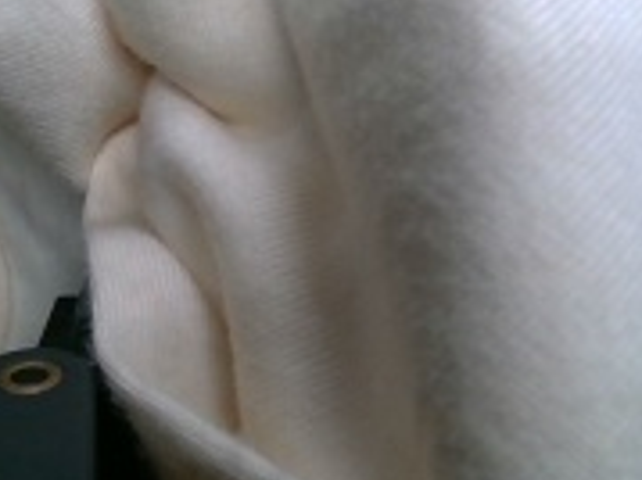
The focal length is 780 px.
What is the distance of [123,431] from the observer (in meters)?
0.077

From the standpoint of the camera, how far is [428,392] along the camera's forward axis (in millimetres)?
62

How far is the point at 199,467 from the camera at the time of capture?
0.232ft

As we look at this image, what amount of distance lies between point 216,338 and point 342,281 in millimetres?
17

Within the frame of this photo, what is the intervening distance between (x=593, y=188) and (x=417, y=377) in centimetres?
1.9

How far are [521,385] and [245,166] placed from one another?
0.034 m

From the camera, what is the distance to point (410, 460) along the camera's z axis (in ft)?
0.218

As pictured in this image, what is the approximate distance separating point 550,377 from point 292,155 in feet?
0.105

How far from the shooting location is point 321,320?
0.073m

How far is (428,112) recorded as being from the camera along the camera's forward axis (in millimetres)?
59

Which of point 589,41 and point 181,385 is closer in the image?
point 589,41

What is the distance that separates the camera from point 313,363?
0.240 ft

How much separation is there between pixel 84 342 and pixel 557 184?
55mm

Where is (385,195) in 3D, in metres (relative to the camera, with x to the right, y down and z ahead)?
(0.005, -0.004, 0.062)

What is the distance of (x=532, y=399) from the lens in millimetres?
58

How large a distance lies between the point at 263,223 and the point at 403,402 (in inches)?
0.86

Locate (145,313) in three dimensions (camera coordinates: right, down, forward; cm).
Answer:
(-1.9, 0.8, 8.1)

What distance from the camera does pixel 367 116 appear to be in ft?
0.205

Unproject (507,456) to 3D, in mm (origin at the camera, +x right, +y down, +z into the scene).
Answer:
(13, 16, 59)
